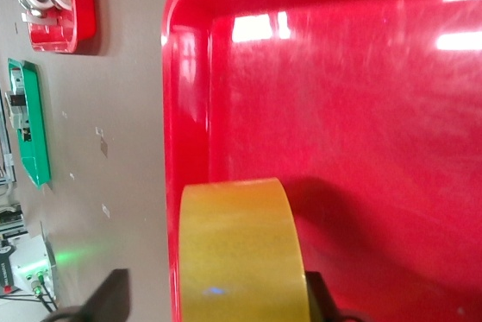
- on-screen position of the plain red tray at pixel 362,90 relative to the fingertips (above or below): Above.
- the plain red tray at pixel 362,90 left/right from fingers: Right by 7.0 cm.
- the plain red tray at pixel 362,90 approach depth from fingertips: 1.0 cm.
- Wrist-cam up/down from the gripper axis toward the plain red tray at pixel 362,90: Up.
